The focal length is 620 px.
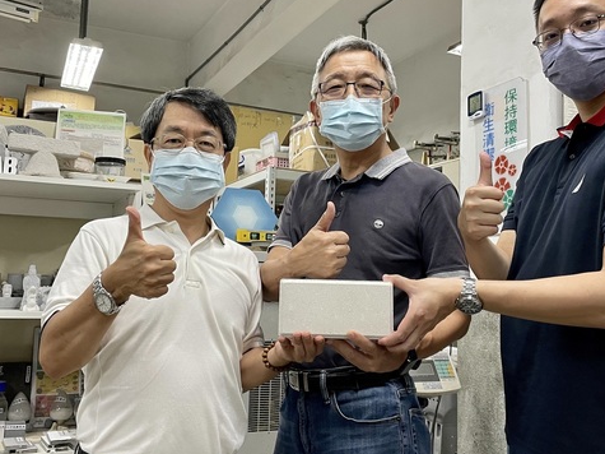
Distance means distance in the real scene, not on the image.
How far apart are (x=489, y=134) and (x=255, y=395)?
4.65 feet

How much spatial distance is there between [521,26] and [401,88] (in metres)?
4.68

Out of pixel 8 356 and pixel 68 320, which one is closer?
pixel 68 320

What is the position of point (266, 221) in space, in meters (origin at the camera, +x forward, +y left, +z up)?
(3.03, 0.17, 0.03)

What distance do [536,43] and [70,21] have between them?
6.25 metres

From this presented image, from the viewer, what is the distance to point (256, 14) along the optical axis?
17.3 ft

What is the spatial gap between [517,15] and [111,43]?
17.7 feet

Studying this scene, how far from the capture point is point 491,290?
3.52 ft

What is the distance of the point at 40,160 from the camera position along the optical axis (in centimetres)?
259

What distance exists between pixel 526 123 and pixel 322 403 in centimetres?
138

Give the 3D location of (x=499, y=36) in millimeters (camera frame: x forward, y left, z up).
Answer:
(2395, -768, 742)

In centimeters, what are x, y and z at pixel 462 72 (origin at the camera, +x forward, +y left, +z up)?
(262, -68, 66)

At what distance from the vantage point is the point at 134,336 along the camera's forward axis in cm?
126

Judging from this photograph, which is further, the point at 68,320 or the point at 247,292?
the point at 247,292

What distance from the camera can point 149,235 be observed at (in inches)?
54.5

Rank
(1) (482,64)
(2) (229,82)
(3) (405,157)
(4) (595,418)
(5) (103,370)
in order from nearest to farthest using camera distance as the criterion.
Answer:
(4) (595,418) < (5) (103,370) < (3) (405,157) < (1) (482,64) < (2) (229,82)

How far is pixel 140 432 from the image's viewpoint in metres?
1.23

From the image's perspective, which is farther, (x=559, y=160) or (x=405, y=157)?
(x=405, y=157)

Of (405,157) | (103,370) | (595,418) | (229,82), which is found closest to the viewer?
(595,418)

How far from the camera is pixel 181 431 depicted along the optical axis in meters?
1.24

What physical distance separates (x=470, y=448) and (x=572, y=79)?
5.22ft

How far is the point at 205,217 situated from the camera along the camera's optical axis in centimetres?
150

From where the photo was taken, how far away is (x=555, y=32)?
4.10ft
